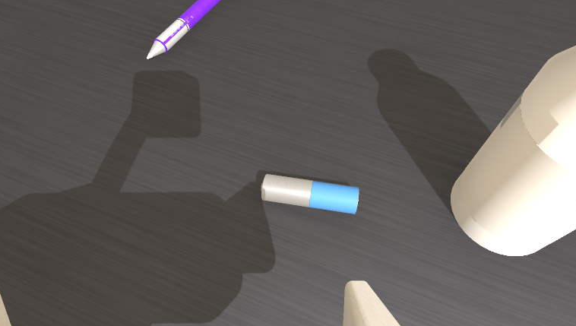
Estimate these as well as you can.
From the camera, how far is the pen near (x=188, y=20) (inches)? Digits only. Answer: 10.6
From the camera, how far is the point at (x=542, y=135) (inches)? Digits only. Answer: 4.9
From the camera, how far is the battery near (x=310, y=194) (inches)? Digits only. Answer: 7.3
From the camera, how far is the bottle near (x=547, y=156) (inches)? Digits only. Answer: 4.9
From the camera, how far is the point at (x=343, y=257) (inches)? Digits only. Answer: 7.2
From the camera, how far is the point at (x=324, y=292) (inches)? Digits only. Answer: 6.8
